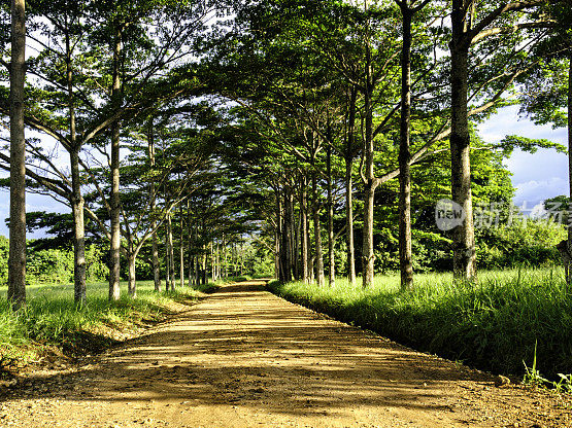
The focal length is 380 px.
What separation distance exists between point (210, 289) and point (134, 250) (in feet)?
67.7

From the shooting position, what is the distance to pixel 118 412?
3427 millimetres

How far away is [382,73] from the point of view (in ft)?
45.3

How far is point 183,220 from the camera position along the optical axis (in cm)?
3079

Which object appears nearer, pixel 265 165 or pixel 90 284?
pixel 265 165

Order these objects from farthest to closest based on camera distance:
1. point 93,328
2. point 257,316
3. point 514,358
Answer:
point 257,316, point 93,328, point 514,358

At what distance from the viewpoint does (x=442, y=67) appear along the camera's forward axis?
1386 centimetres

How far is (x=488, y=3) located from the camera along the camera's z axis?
9.93 meters

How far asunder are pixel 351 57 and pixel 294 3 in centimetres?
334

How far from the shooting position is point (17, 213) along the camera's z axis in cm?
703

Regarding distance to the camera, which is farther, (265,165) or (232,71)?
(265,165)

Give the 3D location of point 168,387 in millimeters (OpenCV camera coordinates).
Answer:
(-1393, 2043, 4303)

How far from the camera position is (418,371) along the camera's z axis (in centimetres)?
489

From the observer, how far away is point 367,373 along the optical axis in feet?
15.8

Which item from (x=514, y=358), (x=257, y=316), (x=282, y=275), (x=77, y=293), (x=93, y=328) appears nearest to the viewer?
(x=514, y=358)

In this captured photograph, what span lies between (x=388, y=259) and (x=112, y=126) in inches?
983

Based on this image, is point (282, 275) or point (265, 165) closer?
point (265, 165)

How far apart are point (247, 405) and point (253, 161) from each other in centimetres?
1853

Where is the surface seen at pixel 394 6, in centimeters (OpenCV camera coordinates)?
(324, -634, 1182)

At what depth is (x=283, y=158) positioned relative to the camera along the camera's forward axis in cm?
1863

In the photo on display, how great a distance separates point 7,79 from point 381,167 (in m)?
17.5

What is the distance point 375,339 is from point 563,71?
36.5ft

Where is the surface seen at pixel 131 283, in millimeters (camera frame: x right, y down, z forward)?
(-6620, 2960, 15436)
